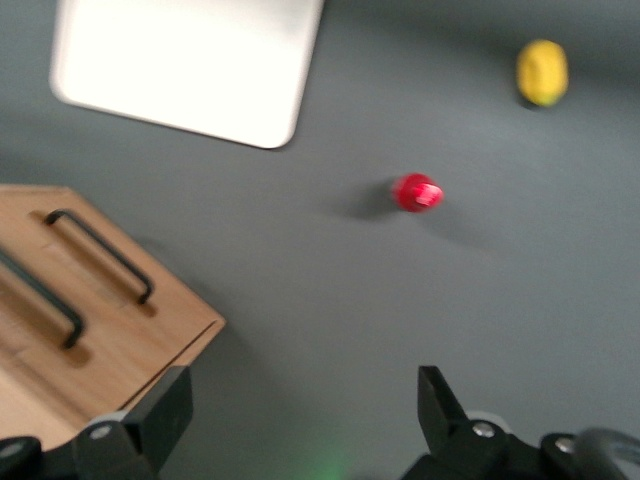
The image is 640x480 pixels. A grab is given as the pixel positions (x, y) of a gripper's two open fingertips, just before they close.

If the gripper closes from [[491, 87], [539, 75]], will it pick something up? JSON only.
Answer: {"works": false, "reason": "finger_hits_object"}

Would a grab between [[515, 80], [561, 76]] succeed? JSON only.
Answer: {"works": true}

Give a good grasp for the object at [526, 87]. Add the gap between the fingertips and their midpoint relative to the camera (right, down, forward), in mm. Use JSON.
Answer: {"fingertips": [[509, 60], [567, 53]], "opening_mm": 85, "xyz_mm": [316, -272, 565]}

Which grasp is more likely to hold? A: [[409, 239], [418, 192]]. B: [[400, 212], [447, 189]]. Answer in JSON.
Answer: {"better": "B", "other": "finger_hits_object"}

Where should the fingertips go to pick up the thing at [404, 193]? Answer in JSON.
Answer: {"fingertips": [[415, 220], [419, 171]]}

